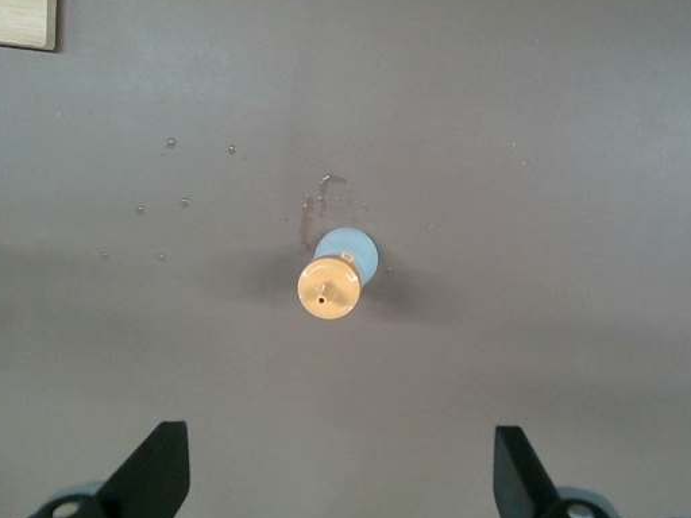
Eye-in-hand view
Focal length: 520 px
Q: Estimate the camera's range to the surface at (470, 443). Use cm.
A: 62.2 cm.
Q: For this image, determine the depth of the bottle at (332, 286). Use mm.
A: 442 mm.
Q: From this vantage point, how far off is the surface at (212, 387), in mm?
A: 643 mm.
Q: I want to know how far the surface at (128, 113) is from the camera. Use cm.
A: 59.6 cm.
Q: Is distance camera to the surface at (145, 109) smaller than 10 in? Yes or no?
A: No.
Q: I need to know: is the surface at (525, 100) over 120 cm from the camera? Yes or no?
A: No.
